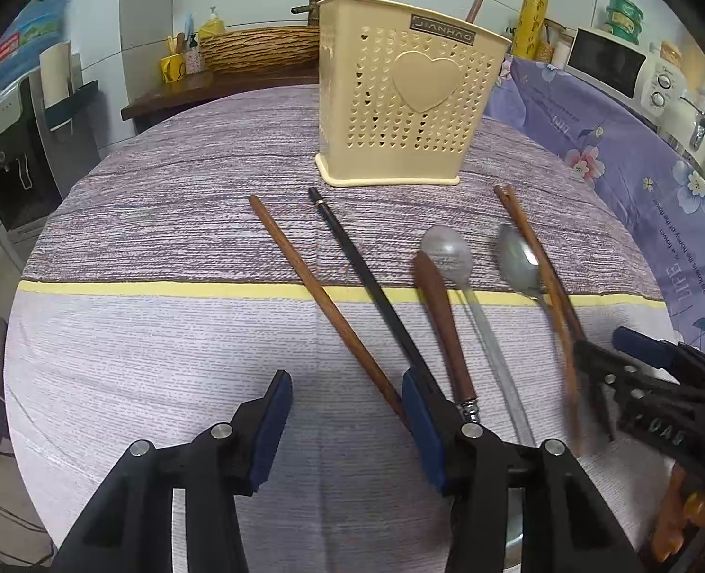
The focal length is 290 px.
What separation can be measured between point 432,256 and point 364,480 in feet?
0.435

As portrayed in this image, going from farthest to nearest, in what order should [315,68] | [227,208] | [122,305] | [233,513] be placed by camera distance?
[315,68] → [227,208] → [122,305] → [233,513]

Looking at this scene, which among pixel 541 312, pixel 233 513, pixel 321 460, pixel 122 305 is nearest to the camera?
pixel 233 513

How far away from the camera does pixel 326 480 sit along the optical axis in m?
0.100

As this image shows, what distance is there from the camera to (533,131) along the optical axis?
74.8 centimetres

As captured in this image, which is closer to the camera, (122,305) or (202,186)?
(122,305)

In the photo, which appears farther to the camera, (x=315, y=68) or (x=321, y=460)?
(x=315, y=68)

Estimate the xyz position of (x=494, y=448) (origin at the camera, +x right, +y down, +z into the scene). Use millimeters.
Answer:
(39, 43, 63)

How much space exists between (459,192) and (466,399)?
0.196 m

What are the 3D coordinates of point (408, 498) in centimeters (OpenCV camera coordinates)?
(2.4, 8.9, 9.7)

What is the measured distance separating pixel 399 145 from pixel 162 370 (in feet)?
0.746

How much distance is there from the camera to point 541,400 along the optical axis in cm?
13.0

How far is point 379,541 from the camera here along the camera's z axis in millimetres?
84

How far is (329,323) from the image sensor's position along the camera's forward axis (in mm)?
149

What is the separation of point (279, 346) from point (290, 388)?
0.028 metres

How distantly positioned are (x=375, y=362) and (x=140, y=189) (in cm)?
26.3

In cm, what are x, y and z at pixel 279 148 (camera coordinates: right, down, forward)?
(-7.5, -14.3, 27.0)

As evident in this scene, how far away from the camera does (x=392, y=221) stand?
208 mm

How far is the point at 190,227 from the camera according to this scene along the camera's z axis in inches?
7.32

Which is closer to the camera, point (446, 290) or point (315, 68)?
point (446, 290)

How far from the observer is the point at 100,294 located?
14.1cm

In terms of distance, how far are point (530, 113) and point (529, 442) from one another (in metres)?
1.074

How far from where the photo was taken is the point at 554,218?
25.6cm
